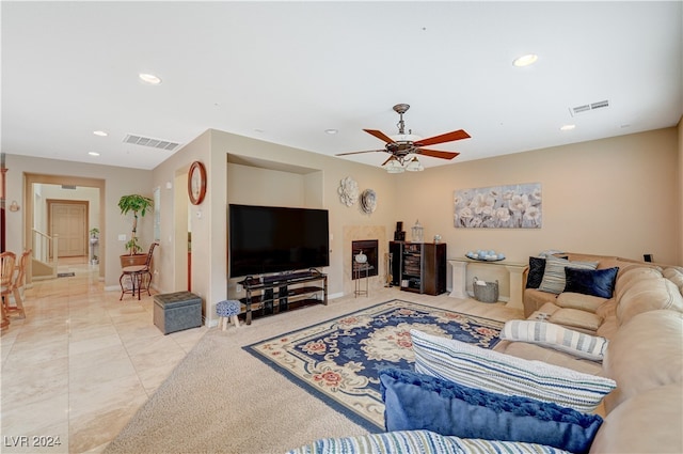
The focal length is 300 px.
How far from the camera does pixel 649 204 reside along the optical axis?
13.5 feet

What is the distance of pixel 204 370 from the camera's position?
2795 millimetres

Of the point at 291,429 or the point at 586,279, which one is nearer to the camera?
the point at 291,429

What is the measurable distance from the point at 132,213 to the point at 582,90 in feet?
25.6

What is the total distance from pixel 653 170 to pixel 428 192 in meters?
3.36

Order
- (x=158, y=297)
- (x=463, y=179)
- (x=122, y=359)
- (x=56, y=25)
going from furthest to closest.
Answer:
(x=463, y=179) → (x=158, y=297) → (x=122, y=359) → (x=56, y=25)

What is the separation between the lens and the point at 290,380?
260 centimetres

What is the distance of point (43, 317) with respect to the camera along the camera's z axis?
169 inches

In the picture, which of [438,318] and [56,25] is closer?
[56,25]

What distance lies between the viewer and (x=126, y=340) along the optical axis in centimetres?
352

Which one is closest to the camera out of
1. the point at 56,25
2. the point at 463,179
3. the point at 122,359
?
the point at 56,25

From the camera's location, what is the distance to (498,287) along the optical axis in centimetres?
543

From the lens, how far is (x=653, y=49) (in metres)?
2.22

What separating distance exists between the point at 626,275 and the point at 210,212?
4.73 m

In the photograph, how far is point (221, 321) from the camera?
390cm

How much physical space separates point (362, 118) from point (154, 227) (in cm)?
541

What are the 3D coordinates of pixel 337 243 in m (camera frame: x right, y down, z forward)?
(-0.07, 0.30, 5.64)

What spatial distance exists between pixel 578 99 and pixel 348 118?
2.39m

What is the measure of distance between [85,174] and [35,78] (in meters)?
4.17

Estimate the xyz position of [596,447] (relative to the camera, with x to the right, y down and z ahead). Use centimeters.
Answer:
(56, 49, 67)

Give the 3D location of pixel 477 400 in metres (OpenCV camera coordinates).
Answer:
(0.38, 0.49, 0.85)

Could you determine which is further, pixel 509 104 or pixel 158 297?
pixel 158 297

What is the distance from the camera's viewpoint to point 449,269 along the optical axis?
6.16m
